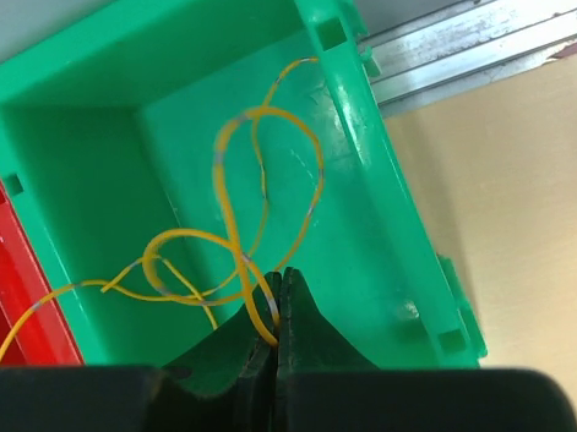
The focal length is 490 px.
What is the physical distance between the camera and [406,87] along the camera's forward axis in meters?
0.20

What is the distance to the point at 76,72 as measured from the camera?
0.15 metres

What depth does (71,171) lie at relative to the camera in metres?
0.17

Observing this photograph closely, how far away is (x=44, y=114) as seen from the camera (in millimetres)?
165

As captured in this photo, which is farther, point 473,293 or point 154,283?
point 473,293

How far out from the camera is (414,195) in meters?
0.20

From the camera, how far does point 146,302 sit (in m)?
0.18

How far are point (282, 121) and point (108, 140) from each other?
0.229ft

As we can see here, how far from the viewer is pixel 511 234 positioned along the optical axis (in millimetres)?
198

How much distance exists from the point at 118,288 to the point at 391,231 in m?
0.10

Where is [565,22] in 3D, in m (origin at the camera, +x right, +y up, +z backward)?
(0.107, 0.075, -0.183)

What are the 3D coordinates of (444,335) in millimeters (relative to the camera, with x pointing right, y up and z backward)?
(43, -33, -131)

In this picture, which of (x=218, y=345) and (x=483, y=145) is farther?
(x=483, y=145)

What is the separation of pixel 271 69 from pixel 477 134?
88 mm

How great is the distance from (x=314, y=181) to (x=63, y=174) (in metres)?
0.10

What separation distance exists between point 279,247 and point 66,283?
0.09 metres

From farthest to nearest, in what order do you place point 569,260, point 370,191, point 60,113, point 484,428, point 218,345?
point 569,260, point 60,113, point 370,191, point 218,345, point 484,428

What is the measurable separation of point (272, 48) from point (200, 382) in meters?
0.16

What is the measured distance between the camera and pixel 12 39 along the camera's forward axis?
0.14 metres

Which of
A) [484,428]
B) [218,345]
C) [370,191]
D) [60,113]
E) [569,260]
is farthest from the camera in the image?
[569,260]

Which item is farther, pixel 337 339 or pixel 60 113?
pixel 60 113

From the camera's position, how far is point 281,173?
20.9cm

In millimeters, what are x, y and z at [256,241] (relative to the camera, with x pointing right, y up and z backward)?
(-14, -11, -213)
